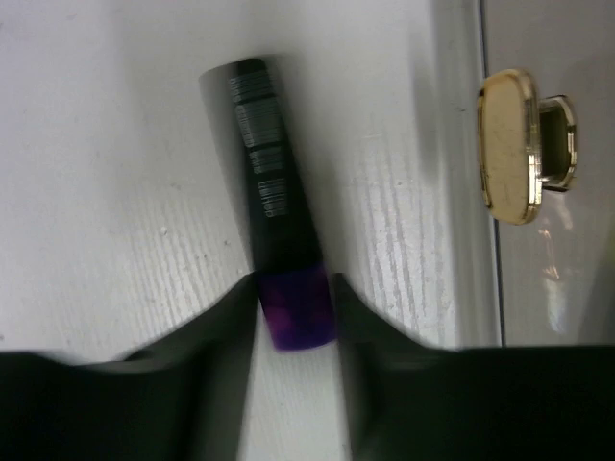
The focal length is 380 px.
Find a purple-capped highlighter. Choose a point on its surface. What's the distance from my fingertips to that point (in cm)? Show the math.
Where the fingertips would meet: pixel (296, 282), depth ≈ 14.9 cm
Purple-capped highlighter: pixel (286, 254), depth ≈ 13.2 cm
Forward = object depth - fingertip depth = 13.2 - 14.9 = -1.7 cm
Right of the fingertips ≈ -0.3 cm
Down from the fingertips ≈ -1.2 cm
Distance = sqrt(forward^2 + right^2 + down^2) = sqrt((-1.7)^2 + (-0.3)^2 + (-1.2)^2) = 2.1 cm
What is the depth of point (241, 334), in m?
0.114
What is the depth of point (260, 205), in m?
0.129
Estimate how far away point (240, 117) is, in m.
0.127
